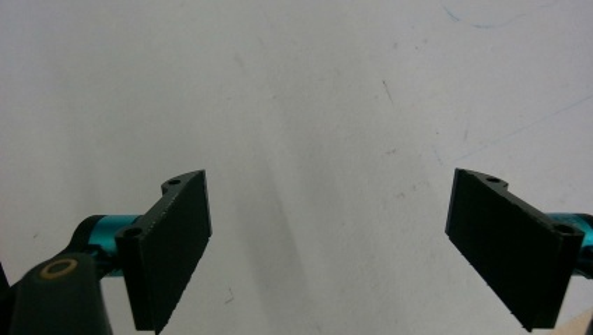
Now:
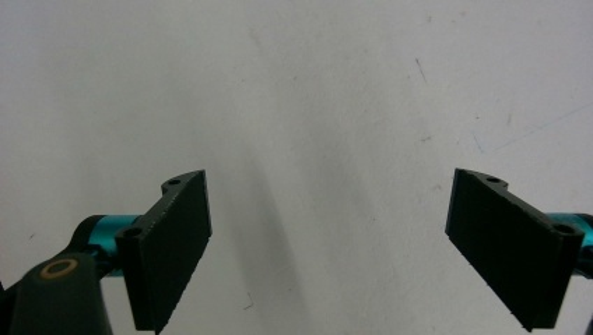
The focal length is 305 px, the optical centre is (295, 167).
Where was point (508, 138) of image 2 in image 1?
[464, 152]
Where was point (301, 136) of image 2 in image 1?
[279, 148]
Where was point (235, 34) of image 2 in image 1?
[222, 57]
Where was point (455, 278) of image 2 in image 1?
[416, 277]
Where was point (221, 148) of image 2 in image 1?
[207, 158]
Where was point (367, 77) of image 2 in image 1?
[339, 96]
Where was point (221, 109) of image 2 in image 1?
[208, 123]
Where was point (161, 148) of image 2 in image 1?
[153, 157]
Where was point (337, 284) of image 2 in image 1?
[310, 281]
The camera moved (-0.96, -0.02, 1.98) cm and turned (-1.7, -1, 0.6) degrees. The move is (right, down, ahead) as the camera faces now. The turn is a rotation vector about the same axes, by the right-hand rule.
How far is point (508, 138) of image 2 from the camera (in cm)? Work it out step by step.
Same point in image 1: (464, 152)
Lens distortion: small
Without the rotation = (464, 152) rotated by (1.7, 1, -0.6) degrees = (471, 141)
Parallax in x = 471 - 508 = -37 px
Pixels from centre = 471 - 295 = 176 px
Depth = (focal length × move right - pixels from centre × move ahead) / parallax = (305 × (-0.96) - 176 × 1.98) / (-37) = (-292.8 - 348.48) / (-37) = -641.28 / (-37) = 17.3 cm
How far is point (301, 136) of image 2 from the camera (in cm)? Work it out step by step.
Same point in image 1: (279, 148)
Lens distortion: small
Without the rotation = (279, 148) rotated by (1.7, 1, -0.6) degrees = (284, 139)
Parallax in x = 284 - 301 = -17 px
Pixels from centre = 284 - 295 = -11 px
Depth = (focal length × move right - pixels from centre × move ahead) / parallax = (305 × (-0.96) - (-11) × 1.98) / (-17) = (-292.8 - (-21.78)) / (-17) = -271.02 / (-17) = 15.9 cm
